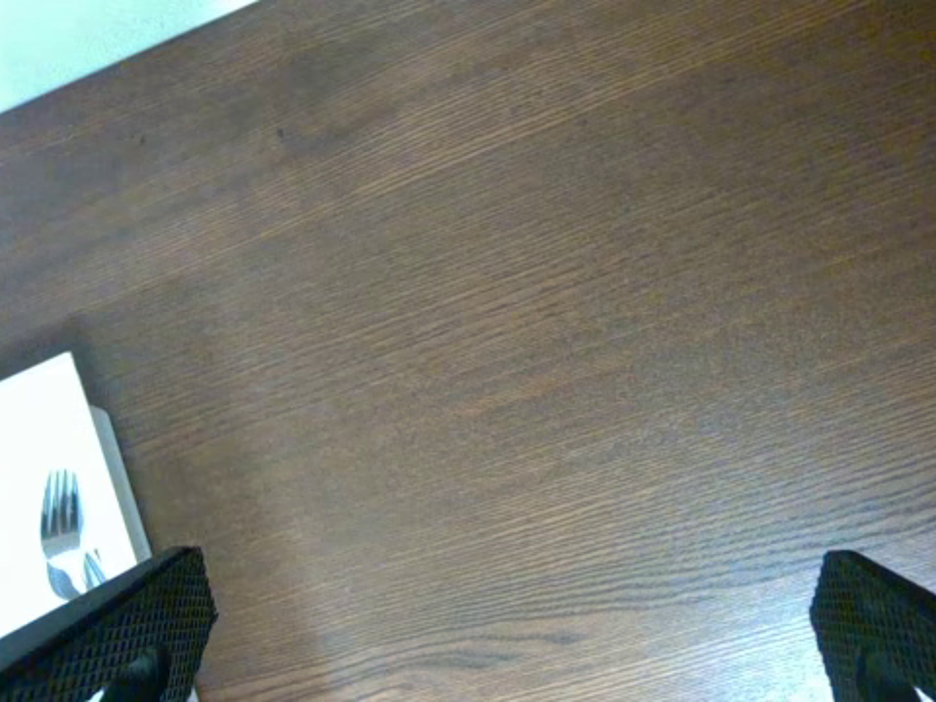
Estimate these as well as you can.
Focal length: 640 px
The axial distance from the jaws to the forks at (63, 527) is 211 mm.
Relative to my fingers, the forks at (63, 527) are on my left.
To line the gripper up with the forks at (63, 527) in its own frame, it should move 255 mm to the left and 171 mm down.
